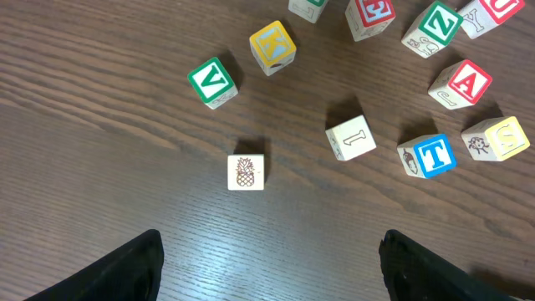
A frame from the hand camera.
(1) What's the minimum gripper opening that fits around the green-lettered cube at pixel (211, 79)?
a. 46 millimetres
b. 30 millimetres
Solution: b. 30 millimetres
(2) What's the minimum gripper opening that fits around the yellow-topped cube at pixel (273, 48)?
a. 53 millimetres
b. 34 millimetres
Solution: b. 34 millimetres
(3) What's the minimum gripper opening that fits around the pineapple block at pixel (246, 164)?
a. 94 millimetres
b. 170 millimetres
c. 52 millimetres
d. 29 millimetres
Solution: d. 29 millimetres
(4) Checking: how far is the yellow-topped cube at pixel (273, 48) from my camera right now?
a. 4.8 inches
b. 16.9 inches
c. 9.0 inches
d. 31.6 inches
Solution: c. 9.0 inches
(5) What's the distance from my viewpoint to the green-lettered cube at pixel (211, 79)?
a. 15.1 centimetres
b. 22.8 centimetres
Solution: b. 22.8 centimetres
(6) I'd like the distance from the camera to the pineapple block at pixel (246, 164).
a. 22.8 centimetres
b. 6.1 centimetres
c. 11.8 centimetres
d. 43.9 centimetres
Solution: a. 22.8 centimetres
